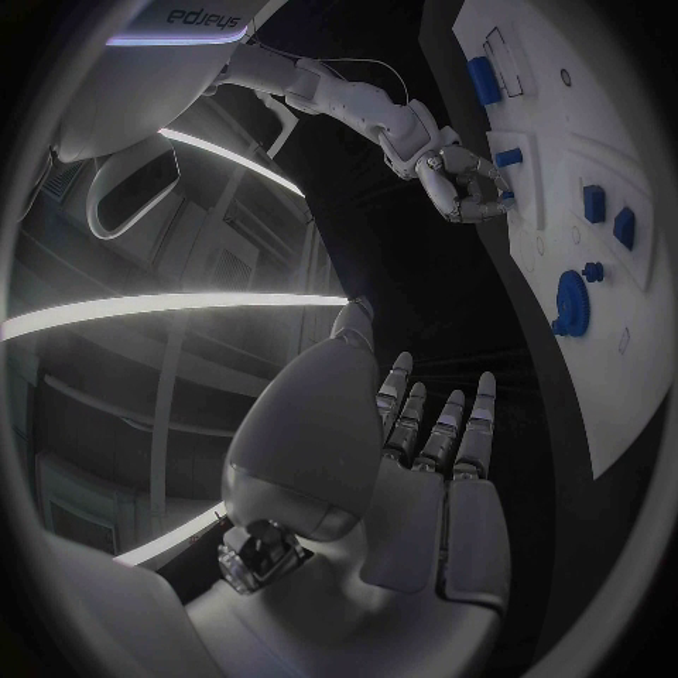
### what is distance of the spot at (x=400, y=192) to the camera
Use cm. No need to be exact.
109cm

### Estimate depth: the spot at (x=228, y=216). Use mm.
2275mm

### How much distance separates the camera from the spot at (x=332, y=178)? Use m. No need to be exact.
1.32m

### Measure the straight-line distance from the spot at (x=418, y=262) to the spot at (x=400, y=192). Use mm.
398mm

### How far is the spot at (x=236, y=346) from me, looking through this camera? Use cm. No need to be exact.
211cm

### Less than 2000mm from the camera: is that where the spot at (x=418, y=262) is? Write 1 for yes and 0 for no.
1

